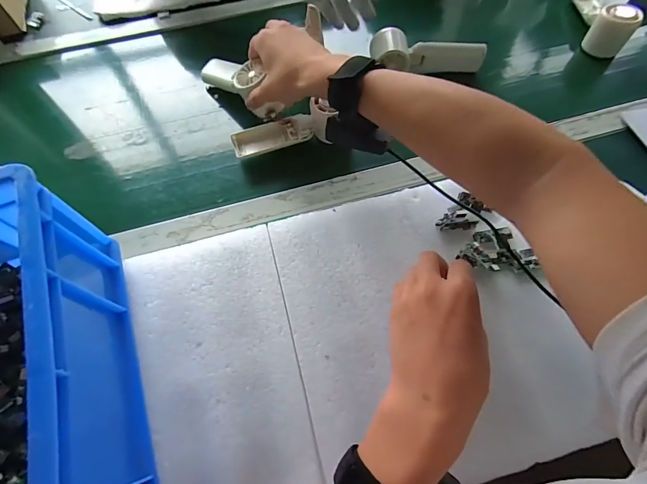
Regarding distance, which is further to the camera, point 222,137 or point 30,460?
point 222,137

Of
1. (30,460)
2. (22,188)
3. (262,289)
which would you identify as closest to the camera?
(30,460)

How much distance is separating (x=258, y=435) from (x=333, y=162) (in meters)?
0.35

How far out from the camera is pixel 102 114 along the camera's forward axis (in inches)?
20.54

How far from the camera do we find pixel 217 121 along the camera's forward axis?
50.9 centimetres

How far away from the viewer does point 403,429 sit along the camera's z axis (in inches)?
8.69

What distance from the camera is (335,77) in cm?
29.7

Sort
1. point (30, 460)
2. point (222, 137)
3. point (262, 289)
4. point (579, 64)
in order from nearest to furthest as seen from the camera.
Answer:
1. point (30, 460)
2. point (262, 289)
3. point (222, 137)
4. point (579, 64)

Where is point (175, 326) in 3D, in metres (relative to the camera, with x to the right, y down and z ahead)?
(-0.142, 0.081, 0.333)

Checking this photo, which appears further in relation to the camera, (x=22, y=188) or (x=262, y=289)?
(x=262, y=289)

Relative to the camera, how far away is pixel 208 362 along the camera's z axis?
12.48 inches

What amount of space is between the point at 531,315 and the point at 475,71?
1.292 feet

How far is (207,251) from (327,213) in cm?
13.5

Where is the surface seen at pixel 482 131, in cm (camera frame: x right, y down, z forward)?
(11.2, -7.8, 24.2)

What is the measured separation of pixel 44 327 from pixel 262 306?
0.17 metres

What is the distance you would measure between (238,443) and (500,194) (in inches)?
11.29

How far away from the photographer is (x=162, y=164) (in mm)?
474

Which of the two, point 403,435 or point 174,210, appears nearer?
point 403,435

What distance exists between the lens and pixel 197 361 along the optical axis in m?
0.32

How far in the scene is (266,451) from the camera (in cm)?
28.6

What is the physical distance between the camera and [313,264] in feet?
1.17

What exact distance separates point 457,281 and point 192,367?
24.2 centimetres

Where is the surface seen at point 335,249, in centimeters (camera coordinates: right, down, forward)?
(1.3, 0.8, 36.4)
